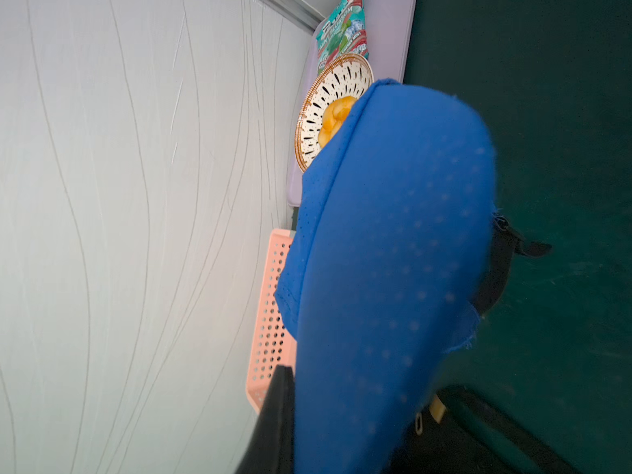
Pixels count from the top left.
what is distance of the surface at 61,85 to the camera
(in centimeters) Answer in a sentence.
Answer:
From the viewpoint of this photo, the surface at 61,85 is 36.0 centimeters away.
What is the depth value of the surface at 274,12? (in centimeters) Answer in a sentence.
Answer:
From where the picture was taken, the surface at 274,12 is about 55.3 centimeters away.
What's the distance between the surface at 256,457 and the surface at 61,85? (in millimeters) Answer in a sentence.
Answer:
The distance separating the surface at 256,457 and the surface at 61,85 is roughly 524 millimeters.
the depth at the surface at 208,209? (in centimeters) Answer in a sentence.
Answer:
In this image, the depth of the surface at 208,209 is roughly 50.6 centimeters.
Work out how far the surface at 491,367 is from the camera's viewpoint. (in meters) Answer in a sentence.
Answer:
The surface at 491,367 appears at a camera distance of 0.291 meters.
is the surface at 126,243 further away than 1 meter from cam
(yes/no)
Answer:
No.
